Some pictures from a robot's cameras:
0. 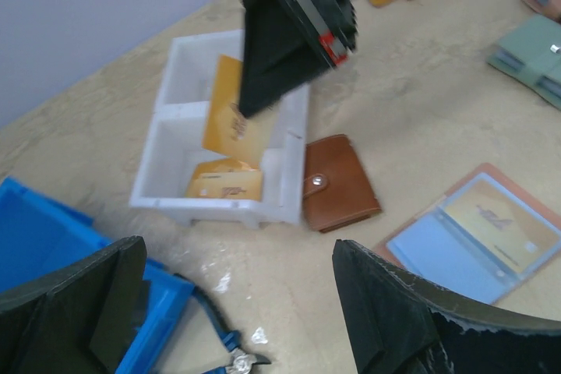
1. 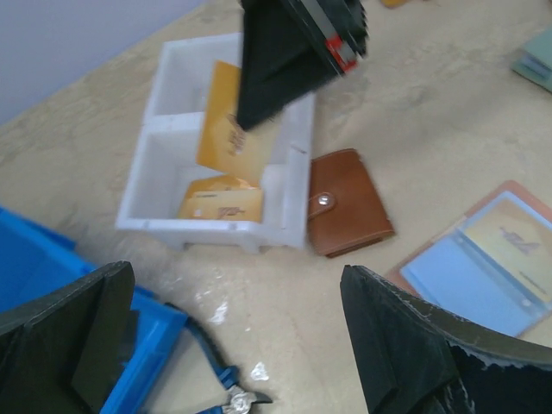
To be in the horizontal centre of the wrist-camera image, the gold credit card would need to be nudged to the left.
